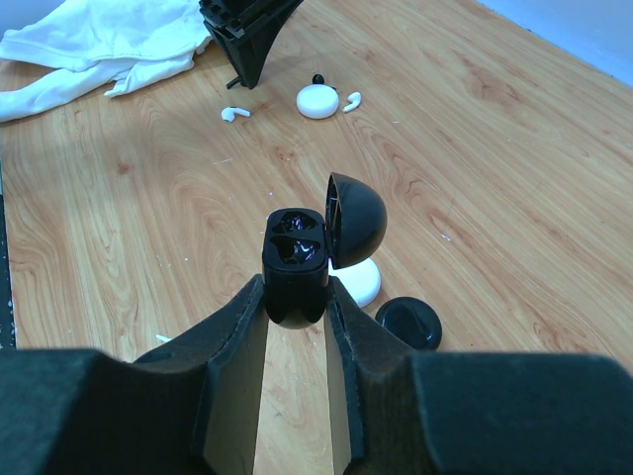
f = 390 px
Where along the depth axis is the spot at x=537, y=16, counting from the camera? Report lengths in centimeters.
Roughly 57.6 cm.
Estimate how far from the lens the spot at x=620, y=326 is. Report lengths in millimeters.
The camera is 295 mm from the spot at x=620, y=326.
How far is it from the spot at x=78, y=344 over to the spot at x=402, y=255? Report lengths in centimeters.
Around 26.8 cm, point to point.
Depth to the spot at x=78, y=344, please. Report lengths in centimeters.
Looks like 29.0 cm.
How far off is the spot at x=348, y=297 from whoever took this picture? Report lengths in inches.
Roughly 4.7 in.
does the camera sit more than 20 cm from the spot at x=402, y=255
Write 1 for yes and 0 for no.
1
